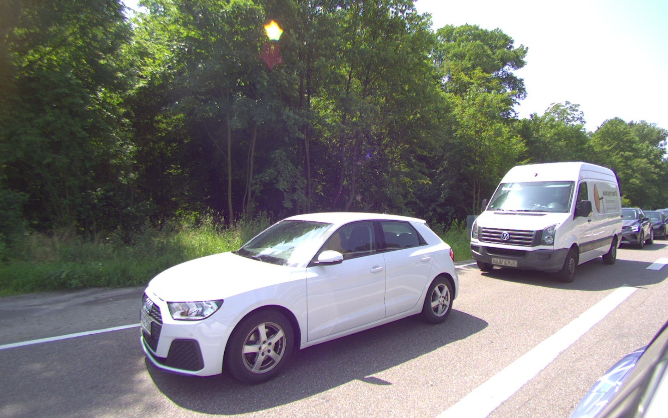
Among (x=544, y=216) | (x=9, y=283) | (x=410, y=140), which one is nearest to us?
(x=9, y=283)

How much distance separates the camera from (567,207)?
738 cm

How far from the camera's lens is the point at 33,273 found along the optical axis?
625 centimetres

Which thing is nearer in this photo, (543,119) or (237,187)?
(237,187)

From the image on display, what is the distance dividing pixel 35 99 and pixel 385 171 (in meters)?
14.1

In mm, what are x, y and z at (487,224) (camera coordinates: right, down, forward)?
(3397, 331, 7788)

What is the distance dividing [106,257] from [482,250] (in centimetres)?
865

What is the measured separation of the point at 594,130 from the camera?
55101 millimetres

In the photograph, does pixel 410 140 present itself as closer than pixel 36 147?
No

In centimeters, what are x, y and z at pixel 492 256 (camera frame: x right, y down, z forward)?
(342, 97, 759)

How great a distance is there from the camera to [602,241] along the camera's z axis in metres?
8.46

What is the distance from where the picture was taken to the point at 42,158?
903cm

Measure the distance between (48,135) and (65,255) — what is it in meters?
4.10

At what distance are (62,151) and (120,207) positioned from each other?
304 cm

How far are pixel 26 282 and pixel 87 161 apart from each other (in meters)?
5.46

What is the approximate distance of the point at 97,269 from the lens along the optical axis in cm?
661

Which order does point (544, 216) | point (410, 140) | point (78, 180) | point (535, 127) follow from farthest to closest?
point (535, 127), point (410, 140), point (78, 180), point (544, 216)

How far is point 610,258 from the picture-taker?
31.6 feet

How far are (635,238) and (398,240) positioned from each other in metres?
13.5

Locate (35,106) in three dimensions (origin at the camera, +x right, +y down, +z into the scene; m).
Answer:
(-7.63, -2.53, 8.83)

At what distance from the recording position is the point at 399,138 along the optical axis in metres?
19.8

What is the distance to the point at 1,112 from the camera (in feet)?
26.8
